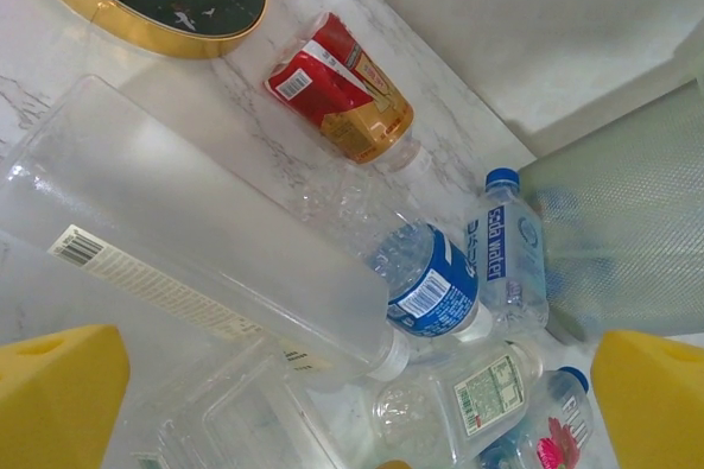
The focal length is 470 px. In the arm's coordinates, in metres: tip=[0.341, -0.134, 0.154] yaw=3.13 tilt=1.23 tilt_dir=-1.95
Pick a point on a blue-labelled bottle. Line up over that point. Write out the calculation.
Blue-labelled bottle: at (505, 239)
Spot straight below the gripper: (145, 405)
Error right in the image ≈ 0.258 m
Error up in the image ≈ 0.158 m
Image right, in the arm's axes = (cos(yaw), sin(yaw)) = (cos(3.13), sin(3.13)) = (-1.000, 0.012)
Image up, in the arm's axes = (-sin(yaw), cos(yaw)) = (-0.012, -1.000)
Move = error right × image right + error up × image up = 0.258 × (-1.000, 0.012) + 0.158 × (-0.012, -1.000) = (-0.260, -0.155) m
New position = tip + move = (0.341, -0.134) + (-0.260, -0.155) = (0.081, -0.289) m
Length of the move = √((-0.260)² + (-0.155)²) = 0.303 m
Already lined up (within 0.02 m)? 0.303 ≥ 0.02, so no
